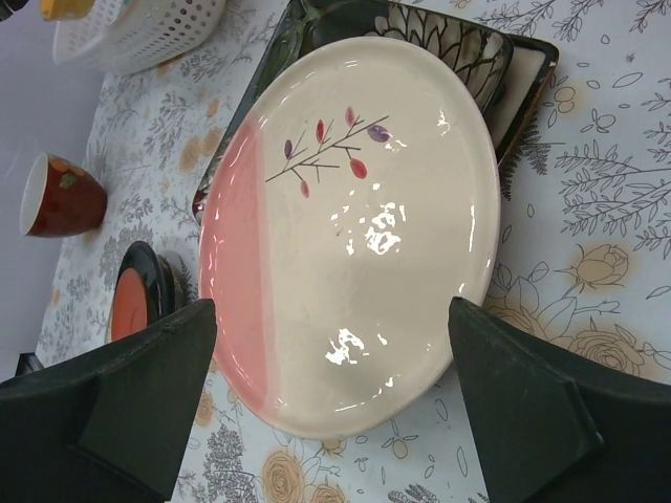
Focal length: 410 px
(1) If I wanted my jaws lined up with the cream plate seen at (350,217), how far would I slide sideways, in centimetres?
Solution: right: 0.9
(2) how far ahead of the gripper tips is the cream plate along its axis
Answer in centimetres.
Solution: 6.7
